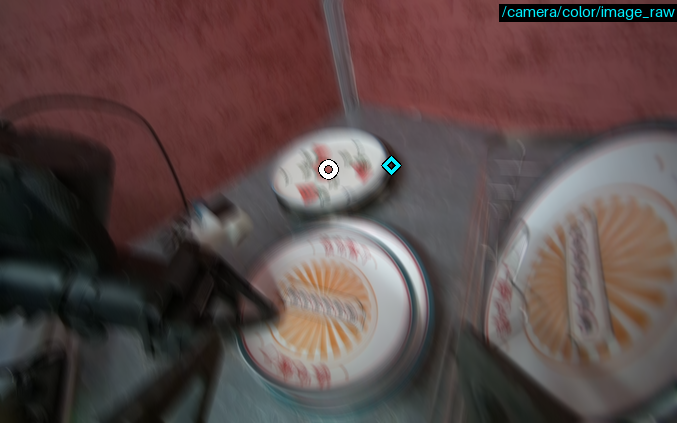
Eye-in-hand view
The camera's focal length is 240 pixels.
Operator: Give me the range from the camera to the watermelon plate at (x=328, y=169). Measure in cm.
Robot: 43.3cm
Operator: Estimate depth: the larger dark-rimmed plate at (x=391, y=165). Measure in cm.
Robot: 40.4cm
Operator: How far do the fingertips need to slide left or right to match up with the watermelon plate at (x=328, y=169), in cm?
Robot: left 0.7cm
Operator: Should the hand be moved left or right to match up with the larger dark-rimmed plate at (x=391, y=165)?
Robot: right
